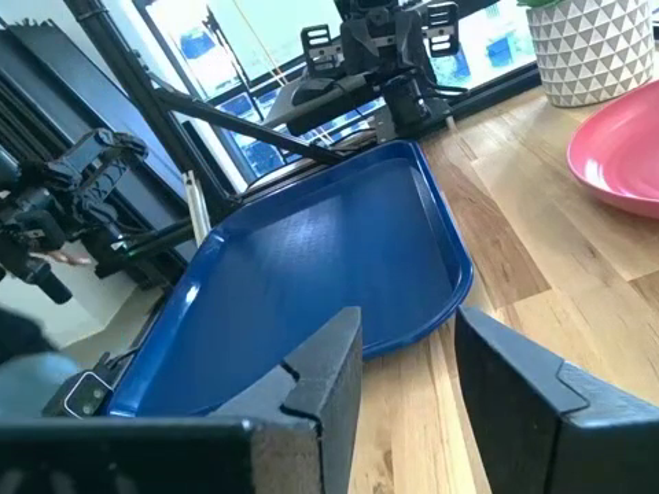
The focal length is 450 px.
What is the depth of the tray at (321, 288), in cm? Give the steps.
Real span ≈ 35.6 cm
Edge pixels: (140, 350), (452, 221)
Apparent span = √((452 - 140)² + (350 - 221)²) = 338 px
Distance from the camera = focal length · real span / apparent span = 450 · 35.6 / 338 = 47.4 cm
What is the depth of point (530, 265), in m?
0.356
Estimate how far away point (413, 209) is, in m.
0.521
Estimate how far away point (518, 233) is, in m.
0.397
